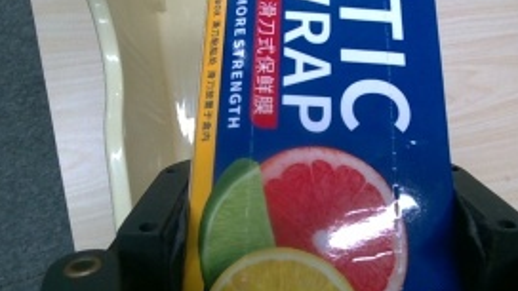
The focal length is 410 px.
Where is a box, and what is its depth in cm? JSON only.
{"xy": [320, 272], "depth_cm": 8.0}
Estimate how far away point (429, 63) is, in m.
0.095
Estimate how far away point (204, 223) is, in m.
0.083
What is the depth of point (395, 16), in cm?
9.9
